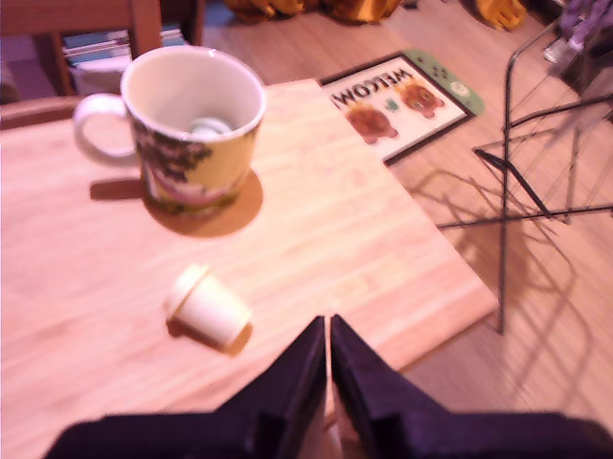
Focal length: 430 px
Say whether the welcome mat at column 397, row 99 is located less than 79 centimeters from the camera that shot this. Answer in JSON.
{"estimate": false}
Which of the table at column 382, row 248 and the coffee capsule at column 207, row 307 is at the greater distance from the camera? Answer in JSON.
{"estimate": "table"}
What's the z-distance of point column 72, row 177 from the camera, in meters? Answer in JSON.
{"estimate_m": 0.295}
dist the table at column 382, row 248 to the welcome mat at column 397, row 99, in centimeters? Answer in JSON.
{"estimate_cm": 151.8}
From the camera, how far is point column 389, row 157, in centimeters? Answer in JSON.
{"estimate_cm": 150.8}
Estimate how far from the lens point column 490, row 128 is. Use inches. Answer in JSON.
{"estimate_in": 69.7}
